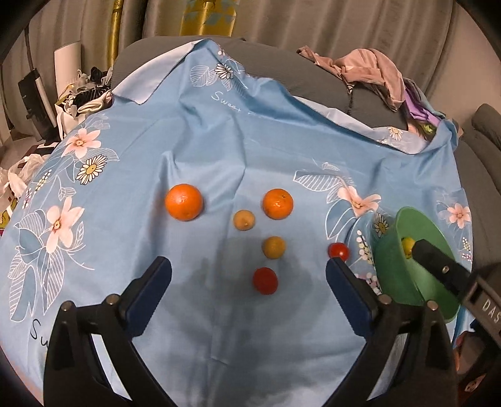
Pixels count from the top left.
which way does the blue floral cloth @ (219, 150) move in the image to get to the red tomato @ (265, 280), up or down?
1. down
2. up
1. down
is the red tomato @ (265, 280) more than 0.046 m across
1. Yes
2. No
2. No
to bring the red tomato @ (265, 280) to the blue floral cloth @ (219, 150), closer to camera or farther from camera?
1. farther
2. closer
1. farther
